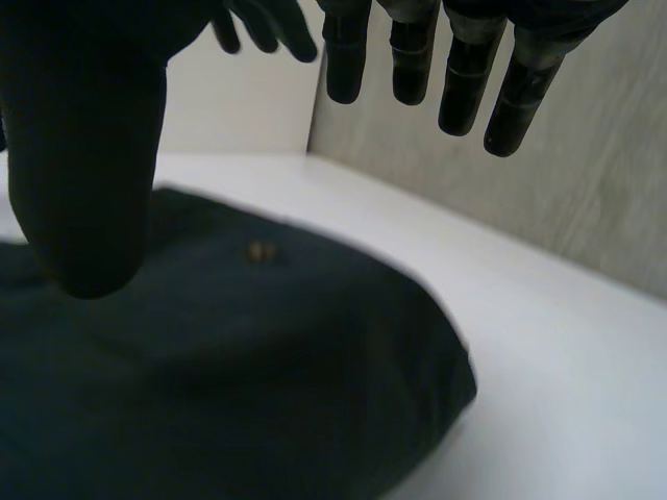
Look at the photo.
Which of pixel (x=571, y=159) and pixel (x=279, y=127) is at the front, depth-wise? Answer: pixel (x=571, y=159)
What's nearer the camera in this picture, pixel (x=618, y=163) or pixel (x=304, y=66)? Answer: pixel (x=618, y=163)
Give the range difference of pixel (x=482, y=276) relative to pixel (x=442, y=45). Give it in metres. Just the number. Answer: -0.159
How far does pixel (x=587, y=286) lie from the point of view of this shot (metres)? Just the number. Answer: 0.522
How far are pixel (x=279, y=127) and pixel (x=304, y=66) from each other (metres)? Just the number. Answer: 0.134
